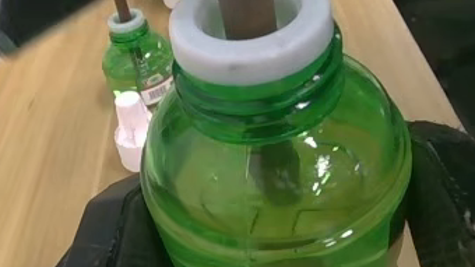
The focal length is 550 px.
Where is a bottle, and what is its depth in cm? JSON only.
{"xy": [274, 207], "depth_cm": 7.6}
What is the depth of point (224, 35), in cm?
7.5
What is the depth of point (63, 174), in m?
0.313
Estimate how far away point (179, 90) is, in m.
0.076
